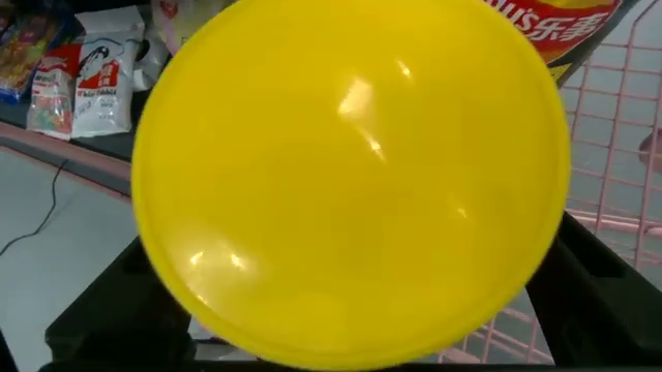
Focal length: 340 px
farther from camera: the point at [98, 155] or the point at [43, 256]?
the point at [43, 256]

From the camera, how far is the point at [119, 99]?
540 millimetres

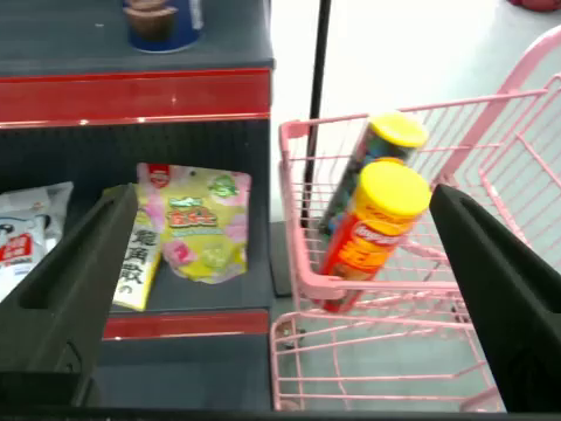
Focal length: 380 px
farther from camera: the point at [250, 33] or the point at [346, 384]?
the point at [346, 384]

From the camera, how far is the point at [461, 370]?
1071 millimetres

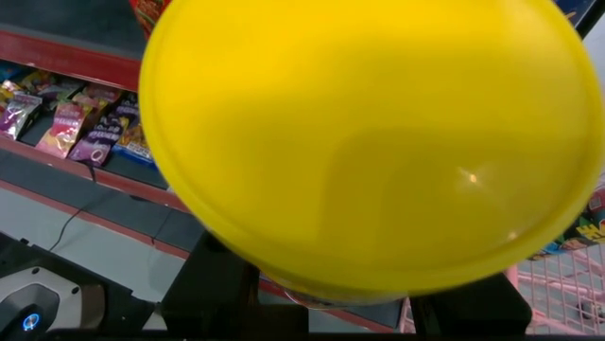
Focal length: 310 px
farther from camera: the point at [124, 78] or the point at [131, 318]?
the point at [124, 78]

From the camera, how far is the point at [76, 185]?
1262 millimetres

